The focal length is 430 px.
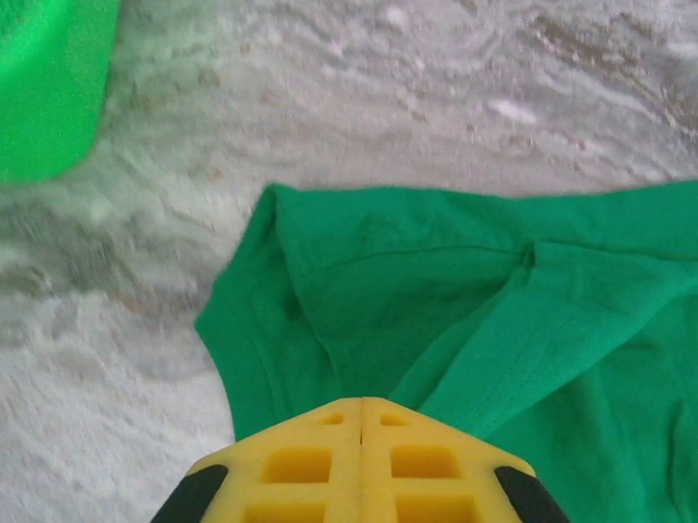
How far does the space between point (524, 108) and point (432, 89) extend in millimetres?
62

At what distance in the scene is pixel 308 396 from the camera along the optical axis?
201 mm

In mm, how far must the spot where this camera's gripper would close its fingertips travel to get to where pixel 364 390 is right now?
107

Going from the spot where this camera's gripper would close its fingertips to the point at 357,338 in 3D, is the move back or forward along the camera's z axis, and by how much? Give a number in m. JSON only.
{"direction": "forward", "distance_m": 0.115}

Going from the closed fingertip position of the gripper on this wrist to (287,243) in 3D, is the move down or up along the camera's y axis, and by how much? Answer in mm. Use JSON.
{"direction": "up", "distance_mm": 45}

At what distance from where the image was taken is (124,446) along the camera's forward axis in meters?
0.196

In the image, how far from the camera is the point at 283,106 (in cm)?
27.1

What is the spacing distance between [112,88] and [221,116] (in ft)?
0.239

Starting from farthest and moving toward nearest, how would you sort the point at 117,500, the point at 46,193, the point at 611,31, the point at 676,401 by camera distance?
the point at 611,31
the point at 46,193
the point at 676,401
the point at 117,500

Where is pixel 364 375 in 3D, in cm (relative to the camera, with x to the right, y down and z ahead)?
(0.5, 5.3, 20.1)

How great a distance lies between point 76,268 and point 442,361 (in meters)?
0.194

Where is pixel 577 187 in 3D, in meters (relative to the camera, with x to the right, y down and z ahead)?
(0.137, -0.046, 0.261)

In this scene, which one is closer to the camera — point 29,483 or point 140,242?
point 29,483

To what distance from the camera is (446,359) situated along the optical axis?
0.646 feet

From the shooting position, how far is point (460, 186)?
257mm

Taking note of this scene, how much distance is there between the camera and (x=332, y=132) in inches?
10.45

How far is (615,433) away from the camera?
195mm

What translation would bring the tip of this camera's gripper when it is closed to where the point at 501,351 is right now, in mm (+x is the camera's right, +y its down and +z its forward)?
(67, 6, 104)

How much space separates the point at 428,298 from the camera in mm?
218

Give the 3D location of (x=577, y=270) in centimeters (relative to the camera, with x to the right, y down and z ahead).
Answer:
(11.8, 0.5, 22.4)

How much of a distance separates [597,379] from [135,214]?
0.837 feet

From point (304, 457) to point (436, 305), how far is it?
15.5 cm

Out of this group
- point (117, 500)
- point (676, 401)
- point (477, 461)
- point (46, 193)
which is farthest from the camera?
point (46, 193)

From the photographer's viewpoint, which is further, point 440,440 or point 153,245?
point 153,245

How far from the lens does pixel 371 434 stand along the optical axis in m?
0.073

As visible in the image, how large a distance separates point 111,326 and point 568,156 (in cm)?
28.3

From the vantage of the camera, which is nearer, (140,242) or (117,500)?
(117,500)
